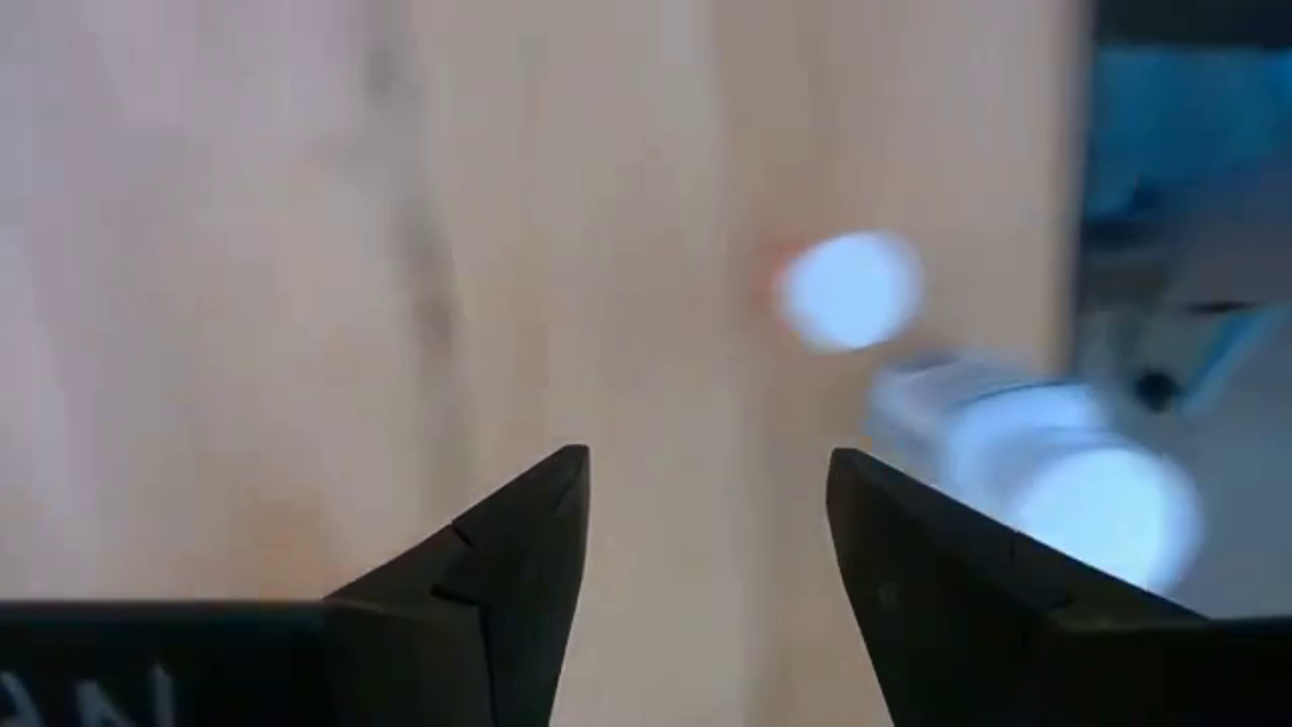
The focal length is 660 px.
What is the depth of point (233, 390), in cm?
25.9
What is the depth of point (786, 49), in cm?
19.9
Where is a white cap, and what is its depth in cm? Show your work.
Location: (850, 283)
Edges: (838, 236), (865, 346)
Apparent span = √((865 - 838)² + (346 - 236)²) = 113 px
Actual span ≈ 2.6 cm
Depth = focal length · actual span / apparent span = 660 · 2.6 / 113 = 15.2 cm
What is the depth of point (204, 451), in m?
0.264
